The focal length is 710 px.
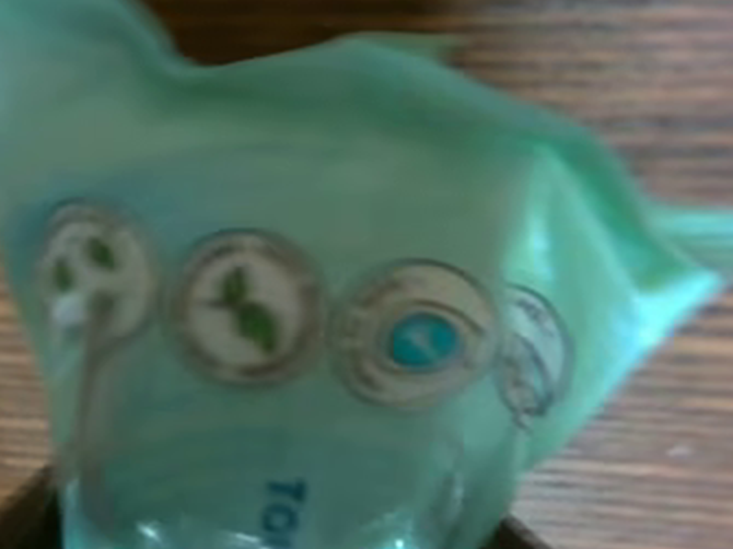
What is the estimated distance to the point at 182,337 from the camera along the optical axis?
65 mm

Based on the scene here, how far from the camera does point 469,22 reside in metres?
0.088

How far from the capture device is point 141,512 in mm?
65

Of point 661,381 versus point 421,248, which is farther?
point 661,381

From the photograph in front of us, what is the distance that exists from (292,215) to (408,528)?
0.102 ft

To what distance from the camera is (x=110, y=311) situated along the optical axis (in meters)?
0.067

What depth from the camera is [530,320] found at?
0.093 m

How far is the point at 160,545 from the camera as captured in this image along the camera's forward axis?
0.212ft

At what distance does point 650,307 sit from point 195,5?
73 millimetres

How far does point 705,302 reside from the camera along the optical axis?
0.107 metres

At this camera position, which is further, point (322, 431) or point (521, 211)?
point (521, 211)

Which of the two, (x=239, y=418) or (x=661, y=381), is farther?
(x=661, y=381)

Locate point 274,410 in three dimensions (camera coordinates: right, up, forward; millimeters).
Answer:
(-9, -12, 66)

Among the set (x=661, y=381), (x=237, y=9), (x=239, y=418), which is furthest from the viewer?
(x=661, y=381)

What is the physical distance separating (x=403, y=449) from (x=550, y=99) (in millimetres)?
49

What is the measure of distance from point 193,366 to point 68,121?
0.119ft

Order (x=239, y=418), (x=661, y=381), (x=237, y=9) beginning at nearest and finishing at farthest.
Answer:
1. (x=239, y=418)
2. (x=237, y=9)
3. (x=661, y=381)

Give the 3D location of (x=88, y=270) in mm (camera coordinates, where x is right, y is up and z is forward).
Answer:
(-28, 0, 69)

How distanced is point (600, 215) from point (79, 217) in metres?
0.065

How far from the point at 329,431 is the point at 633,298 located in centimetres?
5.5

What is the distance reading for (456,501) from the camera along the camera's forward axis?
0.071m

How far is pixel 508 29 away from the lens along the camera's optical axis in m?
0.088

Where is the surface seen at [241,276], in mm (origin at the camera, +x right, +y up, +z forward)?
(-12, 0, 66)
